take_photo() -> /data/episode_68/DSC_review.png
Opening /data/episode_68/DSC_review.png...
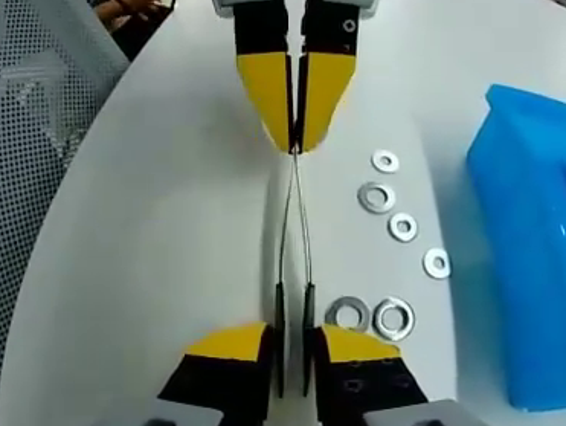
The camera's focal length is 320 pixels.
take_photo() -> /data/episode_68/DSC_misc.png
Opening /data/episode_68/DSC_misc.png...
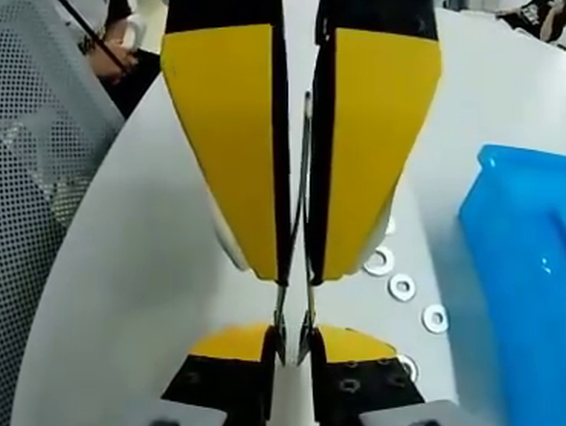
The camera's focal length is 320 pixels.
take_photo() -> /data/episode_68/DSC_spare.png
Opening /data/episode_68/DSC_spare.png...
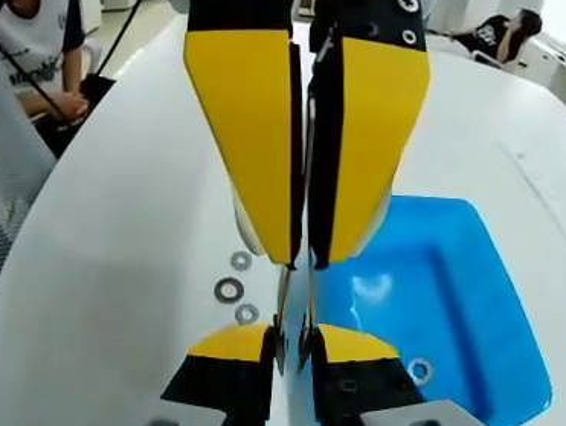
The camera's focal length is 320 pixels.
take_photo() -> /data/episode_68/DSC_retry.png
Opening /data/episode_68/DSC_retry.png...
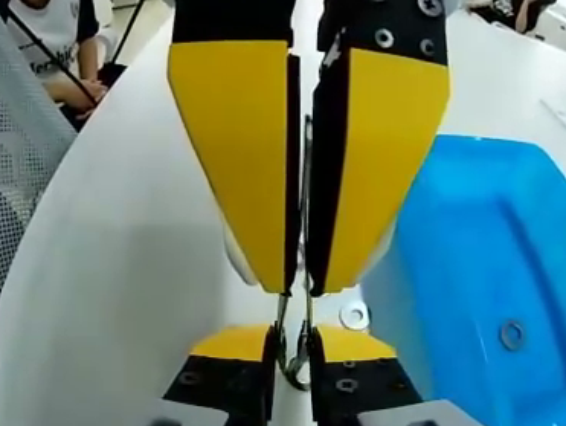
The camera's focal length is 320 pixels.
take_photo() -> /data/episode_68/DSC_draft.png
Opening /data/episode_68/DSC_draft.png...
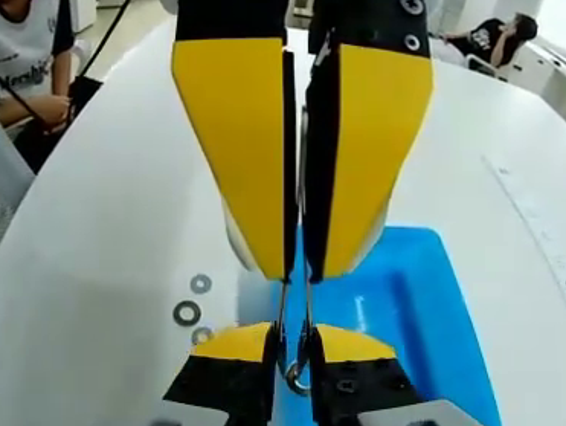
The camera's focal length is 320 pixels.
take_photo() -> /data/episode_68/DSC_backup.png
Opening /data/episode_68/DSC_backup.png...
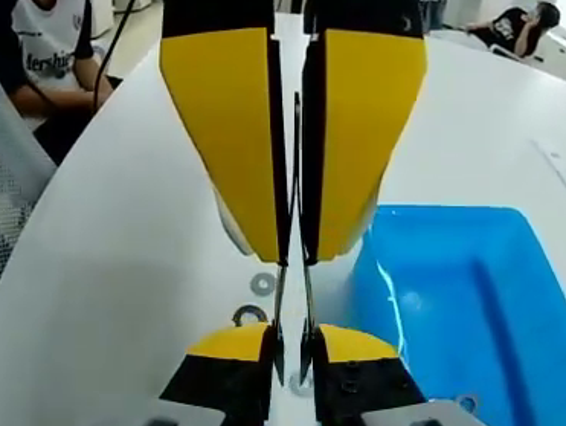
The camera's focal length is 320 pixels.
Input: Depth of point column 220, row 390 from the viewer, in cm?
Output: 7.0
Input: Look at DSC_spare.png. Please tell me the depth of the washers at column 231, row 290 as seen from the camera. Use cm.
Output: 20.9
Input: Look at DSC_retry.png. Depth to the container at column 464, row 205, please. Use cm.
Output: 20.1
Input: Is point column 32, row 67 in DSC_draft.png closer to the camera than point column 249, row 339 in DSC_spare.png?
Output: no
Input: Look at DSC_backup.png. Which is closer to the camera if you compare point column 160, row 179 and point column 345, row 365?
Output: point column 345, row 365
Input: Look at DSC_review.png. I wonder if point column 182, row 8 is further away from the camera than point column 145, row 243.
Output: yes
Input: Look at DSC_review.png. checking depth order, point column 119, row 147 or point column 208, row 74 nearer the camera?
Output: point column 119, row 147
